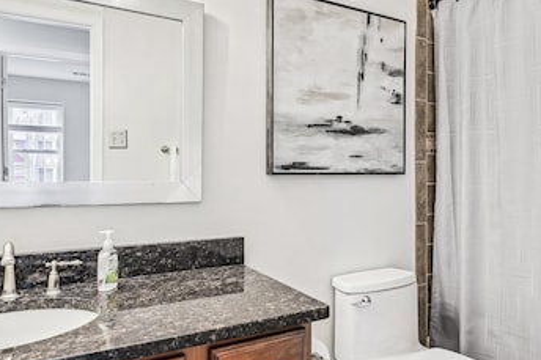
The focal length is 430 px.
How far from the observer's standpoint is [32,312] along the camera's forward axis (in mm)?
1136

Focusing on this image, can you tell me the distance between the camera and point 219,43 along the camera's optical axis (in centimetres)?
159

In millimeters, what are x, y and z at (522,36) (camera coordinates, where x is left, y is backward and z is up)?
(-1056, -1746, 597)

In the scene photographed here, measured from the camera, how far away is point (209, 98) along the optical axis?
62.2 inches

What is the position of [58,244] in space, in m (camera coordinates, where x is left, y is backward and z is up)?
(0.65, -1.36, -0.20)

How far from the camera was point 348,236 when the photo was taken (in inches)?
73.7

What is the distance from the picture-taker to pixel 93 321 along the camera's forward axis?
1022 mm

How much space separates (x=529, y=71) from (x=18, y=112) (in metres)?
1.88

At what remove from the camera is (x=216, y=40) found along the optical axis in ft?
5.21

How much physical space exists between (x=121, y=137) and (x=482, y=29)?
1600 millimetres

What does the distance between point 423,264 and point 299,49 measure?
1204mm

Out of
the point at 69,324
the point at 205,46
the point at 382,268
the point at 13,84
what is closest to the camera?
the point at 69,324

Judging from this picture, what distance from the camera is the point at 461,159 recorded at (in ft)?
6.50

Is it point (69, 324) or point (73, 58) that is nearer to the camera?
point (69, 324)

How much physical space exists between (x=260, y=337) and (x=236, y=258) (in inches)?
23.0

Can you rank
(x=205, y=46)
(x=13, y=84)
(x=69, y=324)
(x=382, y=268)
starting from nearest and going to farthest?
(x=69, y=324)
(x=13, y=84)
(x=205, y=46)
(x=382, y=268)

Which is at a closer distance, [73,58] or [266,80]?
[73,58]

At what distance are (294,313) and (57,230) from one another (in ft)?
2.61

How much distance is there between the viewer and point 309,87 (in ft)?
5.74

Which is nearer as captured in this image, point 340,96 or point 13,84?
point 13,84

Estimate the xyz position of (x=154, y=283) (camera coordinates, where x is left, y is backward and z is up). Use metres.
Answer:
(0.35, -1.34, -0.32)

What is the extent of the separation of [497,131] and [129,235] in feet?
5.14

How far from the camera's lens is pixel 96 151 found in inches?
55.4
